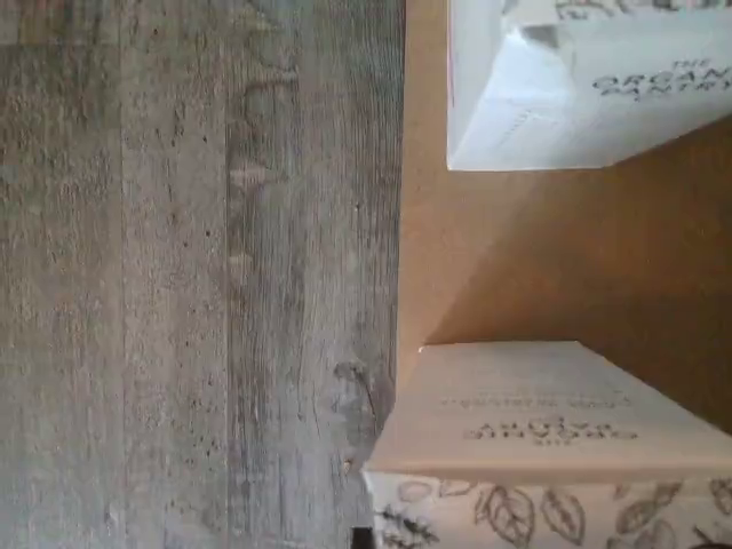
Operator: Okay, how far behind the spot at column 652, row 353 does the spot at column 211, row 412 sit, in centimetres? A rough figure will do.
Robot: About 9 centimetres
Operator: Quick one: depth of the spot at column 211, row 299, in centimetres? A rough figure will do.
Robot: About 37 centimetres
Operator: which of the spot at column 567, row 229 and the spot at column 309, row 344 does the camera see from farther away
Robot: The spot at column 309, row 344
